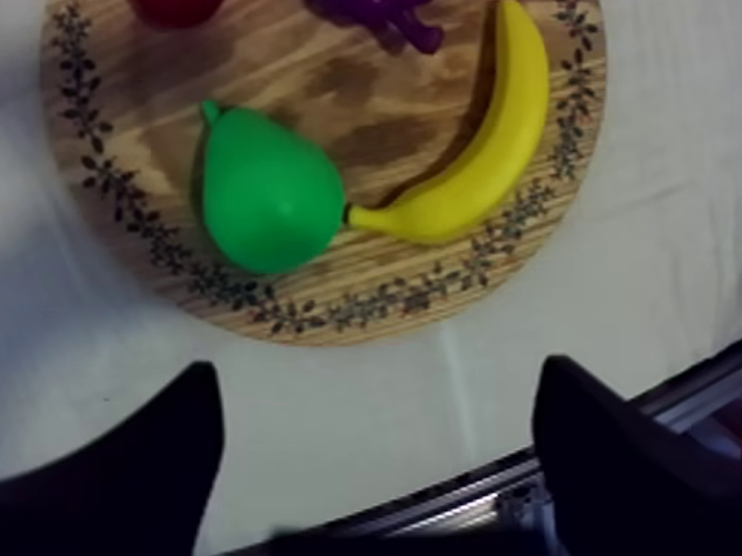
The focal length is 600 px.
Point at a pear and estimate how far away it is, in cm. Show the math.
Location: (269, 201)
Edge pixels: (258, 273), (277, 125)
Size in the image = √((277 − 258)² + (273 − 125)²) = 149 px
Real size ≈ 7.4 cm
Depth = focal length × real size / size in the image = 600 × 7.4 / 149 = 29.8 cm
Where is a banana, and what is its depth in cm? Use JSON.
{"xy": [441, 208], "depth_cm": 32.5}
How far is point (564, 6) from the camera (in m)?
0.33
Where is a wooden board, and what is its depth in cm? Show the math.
Location: (387, 103)
Edge pixels: (324, 20), (324, 343)
Size in the image = 343 − 20 = 323 px
Real size ≈ 18.8 cm
Depth = focal length × real size / size in the image = 600 × 18.8 / 323 = 34.9 cm
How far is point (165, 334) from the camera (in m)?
0.34
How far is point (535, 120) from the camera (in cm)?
31.4
